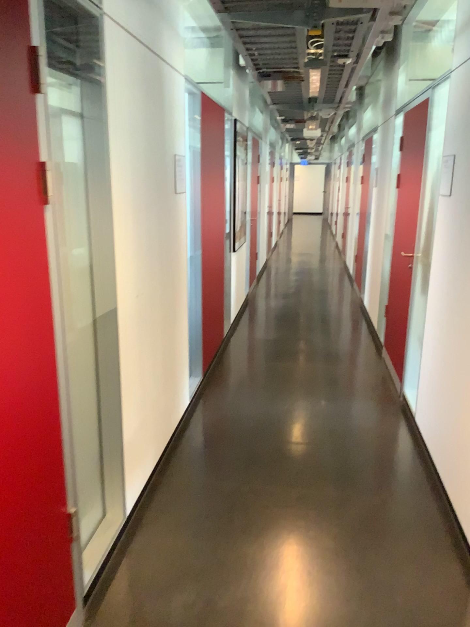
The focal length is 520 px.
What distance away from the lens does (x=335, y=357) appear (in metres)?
4.68

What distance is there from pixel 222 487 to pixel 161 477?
1.13 feet

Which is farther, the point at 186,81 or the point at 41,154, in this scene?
the point at 186,81

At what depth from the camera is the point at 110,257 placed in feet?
6.86

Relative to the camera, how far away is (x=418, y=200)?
363 cm

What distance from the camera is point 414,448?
3115mm

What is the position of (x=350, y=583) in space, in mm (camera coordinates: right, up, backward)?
(467, -1110, -2092)

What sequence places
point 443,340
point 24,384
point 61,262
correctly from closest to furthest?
1. point 24,384
2. point 61,262
3. point 443,340

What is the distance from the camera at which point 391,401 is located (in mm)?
3766

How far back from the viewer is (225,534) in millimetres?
2367

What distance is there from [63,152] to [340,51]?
2.19 metres

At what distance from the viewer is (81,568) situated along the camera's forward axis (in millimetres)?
1846

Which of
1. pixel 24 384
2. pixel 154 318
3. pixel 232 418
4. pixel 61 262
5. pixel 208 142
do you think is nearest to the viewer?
pixel 24 384

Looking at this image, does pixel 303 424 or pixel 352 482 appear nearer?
pixel 352 482

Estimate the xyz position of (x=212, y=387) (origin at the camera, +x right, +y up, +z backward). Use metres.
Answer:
(-0.16, -0.62, -4.00)

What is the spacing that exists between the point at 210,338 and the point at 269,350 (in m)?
0.80

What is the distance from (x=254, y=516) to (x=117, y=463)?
72 centimetres

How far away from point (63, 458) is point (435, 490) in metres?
1.97

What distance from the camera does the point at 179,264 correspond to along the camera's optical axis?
308cm

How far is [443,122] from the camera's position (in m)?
3.24

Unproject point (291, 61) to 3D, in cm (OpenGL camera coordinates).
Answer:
(36, 156, -331)

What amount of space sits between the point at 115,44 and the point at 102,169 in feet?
1.50

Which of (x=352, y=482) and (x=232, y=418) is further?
(x=232, y=418)
